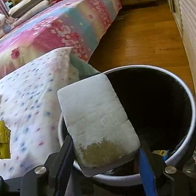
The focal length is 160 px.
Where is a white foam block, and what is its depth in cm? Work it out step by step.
Location: (98, 121)
Endpoints: (71, 135), (125, 111)
Size in pixels = sqrt((125 - 71)**2 + (135 - 111)**2) = 59 px
Actual size ~ 4.4 cm
Depth = focal length * actual size / size in pixels = 160 * 4.4 / 59 = 11.9 cm
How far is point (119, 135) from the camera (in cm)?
10.8
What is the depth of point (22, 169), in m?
0.17
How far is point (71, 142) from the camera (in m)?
0.11
